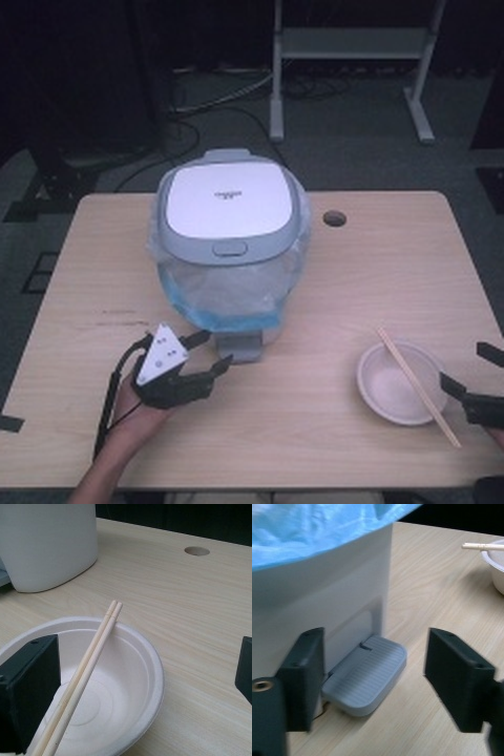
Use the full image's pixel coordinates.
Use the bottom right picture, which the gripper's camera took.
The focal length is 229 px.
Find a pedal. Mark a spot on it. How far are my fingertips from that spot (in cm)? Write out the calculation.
Where the fingertips would meet: at (375, 645), depth ≈ 11.4 cm
Pedal: at (367, 674), depth ≈ 16.5 cm
Forward = object depth − fingertip depth = 16.5 − 11.4 = 5.1 cm
Right of the fingertips ≈ -0.1 cm
Down from the fingertips ≈ 2.5 cm
Total distance = √(forward² + right² + down²) = √(5.1² + (-0.1)² + 2.5²) = 5.7 cm
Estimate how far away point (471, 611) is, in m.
0.261
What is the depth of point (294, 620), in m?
0.119
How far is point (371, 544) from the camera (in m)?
0.139
